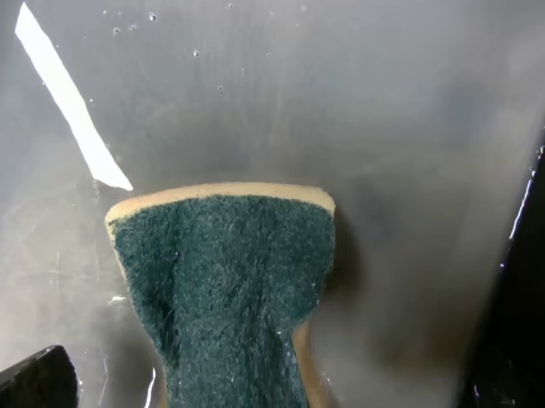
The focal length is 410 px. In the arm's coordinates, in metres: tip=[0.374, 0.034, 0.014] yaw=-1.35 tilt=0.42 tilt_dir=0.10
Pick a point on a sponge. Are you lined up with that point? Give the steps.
Sponge: pixel (223, 244)
Where the gripper would land: (271, 367)
Gap right in the picture: about -0.011 m
Gap up in the picture: about 0.030 m
Picture right, in the arm's axes = (cos(yaw), sin(yaw)) = (cos(-1.35), sin(-1.35)) = (0.219, -0.976)
Picture up, in the arm's axes = (-sin(yaw), cos(yaw)) = (0.976, 0.219)
Move = gap right * picture right + gap up * picture up = -0.011 * (0.219, -0.976) + 0.030 * (0.976, 0.219) = (0.027, 0.017) m
Goal = tip + move = (0.374, 0.034) + (0.027, 0.017) = (0.401, 0.051) m
Distance to move = sqrt(0.027^2 + 0.017^2) = 0.032 m
Lined up (within 0.02 m)? 0.032 >= 0.02, so no
